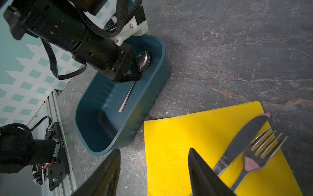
The knife at (245, 137) and the surface at (50, 16): which one is nearer to the camera? Reply in plain English.
Between the knife at (245, 137) and the surface at (50, 16), the one more in the foreground is the surface at (50, 16).
Please identify which of the fork at (259, 156) and the surface at (121, 159) is nearest the camera. Reply in plain English.
Out of the fork at (259, 156) and the surface at (121, 159), closest to the camera is the fork at (259, 156).
Work out how far the surface at (192, 25) is from the camera's viewpoint. Reply in plain English.
The image puts the surface at (192, 25) at a depth of 10.8 in.
i need the depth for the surface at (87, 26)
Reply in plain English.
From where the picture was taken, the surface at (87, 26) is about 6.2 in away.
For the log: distance between the knife at (245, 137) and the surface at (173, 170)? Reply in plain English.
A straight line from the knife at (245, 137) to the surface at (173, 170) would be 4.8 in long.
Find the real distance, not the image one, between the fork at (259, 156) and the surface at (50, 16). Reply in plain English.
The distance of the fork at (259, 156) from the surface at (50, 16) is about 12.2 in.
